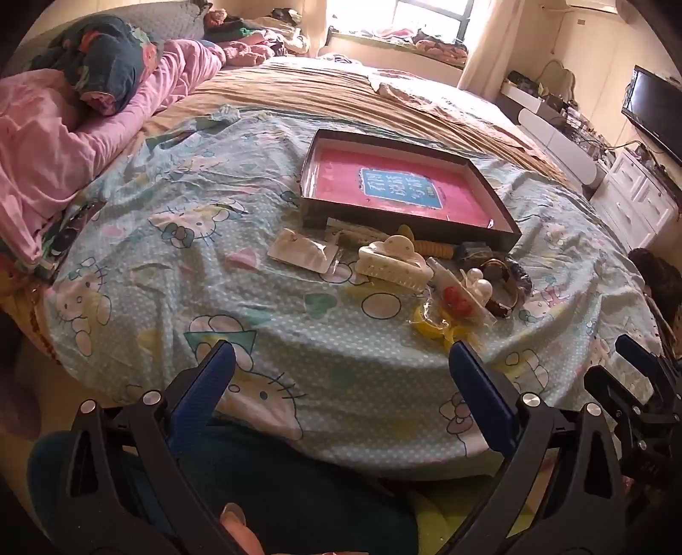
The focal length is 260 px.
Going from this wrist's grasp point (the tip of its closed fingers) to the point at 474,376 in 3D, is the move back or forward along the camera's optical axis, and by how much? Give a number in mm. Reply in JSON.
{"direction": "back", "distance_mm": 43}

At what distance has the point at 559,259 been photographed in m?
0.349

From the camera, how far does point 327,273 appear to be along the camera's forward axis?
0.832 feet

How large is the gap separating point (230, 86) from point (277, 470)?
105.9 centimetres

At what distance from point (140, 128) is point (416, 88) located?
3.925 feet

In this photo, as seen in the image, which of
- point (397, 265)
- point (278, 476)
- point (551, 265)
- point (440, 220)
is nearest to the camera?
point (278, 476)

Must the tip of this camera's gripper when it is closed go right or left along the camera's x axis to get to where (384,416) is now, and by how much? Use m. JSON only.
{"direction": "right", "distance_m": 0.036}

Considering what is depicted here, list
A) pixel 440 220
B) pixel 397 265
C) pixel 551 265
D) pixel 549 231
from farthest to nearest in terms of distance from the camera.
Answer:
1. pixel 549 231
2. pixel 551 265
3. pixel 440 220
4. pixel 397 265

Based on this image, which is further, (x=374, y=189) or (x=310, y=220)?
(x=374, y=189)

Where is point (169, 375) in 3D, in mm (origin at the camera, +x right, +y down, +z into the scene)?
(-147, 88, 179)

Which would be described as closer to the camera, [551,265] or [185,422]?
[185,422]

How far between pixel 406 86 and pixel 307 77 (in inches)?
18.77

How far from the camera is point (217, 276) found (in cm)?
23.2

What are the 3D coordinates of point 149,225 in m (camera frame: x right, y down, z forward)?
(-0.230, -0.057, 0.252)

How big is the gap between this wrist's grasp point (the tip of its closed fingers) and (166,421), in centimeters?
9.1

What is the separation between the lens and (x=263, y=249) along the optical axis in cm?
25.9

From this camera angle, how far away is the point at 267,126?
0.484m

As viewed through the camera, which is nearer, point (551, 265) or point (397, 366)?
point (397, 366)

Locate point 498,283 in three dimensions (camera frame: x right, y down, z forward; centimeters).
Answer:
(19.7, 1.4, 28.5)

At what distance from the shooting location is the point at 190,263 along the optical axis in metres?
0.235

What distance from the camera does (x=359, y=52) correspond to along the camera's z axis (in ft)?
6.644

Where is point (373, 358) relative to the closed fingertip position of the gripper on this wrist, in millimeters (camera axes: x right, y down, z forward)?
(26, 33, 68)

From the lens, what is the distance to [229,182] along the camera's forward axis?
13.41 inches

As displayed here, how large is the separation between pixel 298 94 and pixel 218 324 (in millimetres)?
762

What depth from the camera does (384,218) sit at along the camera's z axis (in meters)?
0.282

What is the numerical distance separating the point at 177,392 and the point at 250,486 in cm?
13.9

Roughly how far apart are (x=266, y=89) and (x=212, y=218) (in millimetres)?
702
